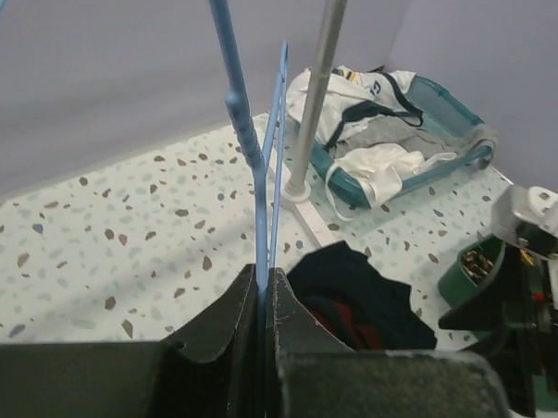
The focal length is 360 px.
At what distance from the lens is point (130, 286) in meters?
0.509

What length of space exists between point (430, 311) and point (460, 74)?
0.556 meters

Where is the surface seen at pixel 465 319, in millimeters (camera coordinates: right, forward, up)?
(184, 347, -109)

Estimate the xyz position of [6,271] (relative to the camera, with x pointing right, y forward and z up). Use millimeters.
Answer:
(-377, 498, -86)

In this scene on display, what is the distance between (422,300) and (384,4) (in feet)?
2.103

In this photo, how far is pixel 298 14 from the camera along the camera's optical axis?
680mm

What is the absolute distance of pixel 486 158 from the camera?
0.682 meters

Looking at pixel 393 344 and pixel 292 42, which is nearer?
pixel 393 344

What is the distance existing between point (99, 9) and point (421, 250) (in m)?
0.604

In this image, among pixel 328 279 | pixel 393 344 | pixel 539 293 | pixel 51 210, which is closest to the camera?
pixel 539 293

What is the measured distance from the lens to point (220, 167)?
662 millimetres

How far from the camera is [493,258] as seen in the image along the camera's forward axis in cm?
55.1

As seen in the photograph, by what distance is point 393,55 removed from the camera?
3.068 ft

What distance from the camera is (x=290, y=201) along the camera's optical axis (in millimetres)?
609

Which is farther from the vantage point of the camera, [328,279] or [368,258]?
[368,258]

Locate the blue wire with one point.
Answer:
[251, 146]

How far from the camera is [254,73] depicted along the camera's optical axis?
0.724 meters

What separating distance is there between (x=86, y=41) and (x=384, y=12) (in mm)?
631
